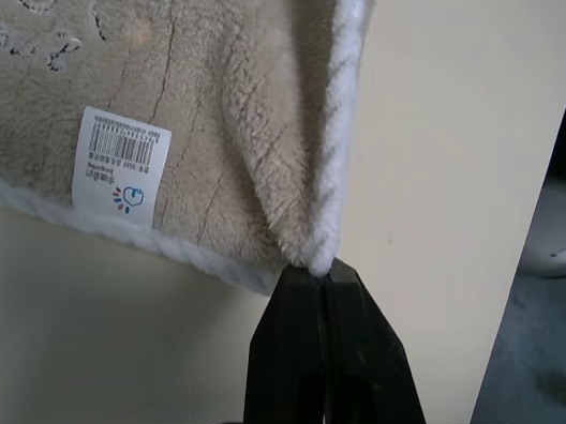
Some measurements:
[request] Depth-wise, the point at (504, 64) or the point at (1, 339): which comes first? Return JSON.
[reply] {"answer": "point at (1, 339)"}
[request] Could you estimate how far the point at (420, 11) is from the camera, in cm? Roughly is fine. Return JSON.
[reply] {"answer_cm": 18}
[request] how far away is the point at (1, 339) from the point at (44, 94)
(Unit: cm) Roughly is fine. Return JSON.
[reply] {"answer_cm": 8}
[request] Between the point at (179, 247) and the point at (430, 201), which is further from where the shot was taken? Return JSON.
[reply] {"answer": "point at (430, 201)"}
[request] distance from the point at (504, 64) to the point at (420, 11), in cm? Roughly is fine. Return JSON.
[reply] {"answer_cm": 5}
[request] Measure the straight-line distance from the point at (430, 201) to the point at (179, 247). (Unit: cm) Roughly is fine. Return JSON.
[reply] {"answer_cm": 11}
